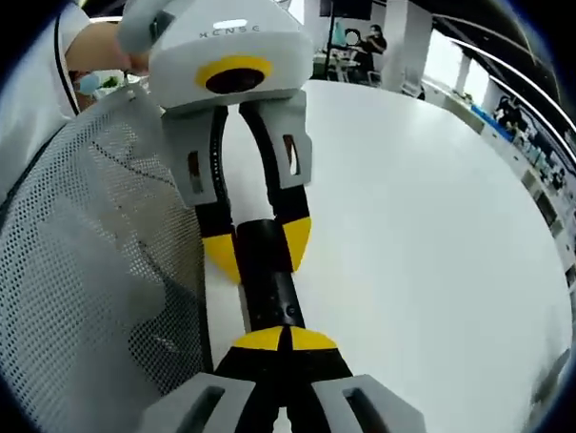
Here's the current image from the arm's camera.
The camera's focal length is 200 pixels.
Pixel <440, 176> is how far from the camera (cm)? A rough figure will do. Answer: 28 centimetres
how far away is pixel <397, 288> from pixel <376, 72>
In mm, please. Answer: 2757 millimetres
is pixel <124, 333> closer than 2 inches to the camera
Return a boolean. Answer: False
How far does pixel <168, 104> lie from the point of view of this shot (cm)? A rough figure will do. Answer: 7 centimetres
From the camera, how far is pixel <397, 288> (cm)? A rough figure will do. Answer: 16 centimetres
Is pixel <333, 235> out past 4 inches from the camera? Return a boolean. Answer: True
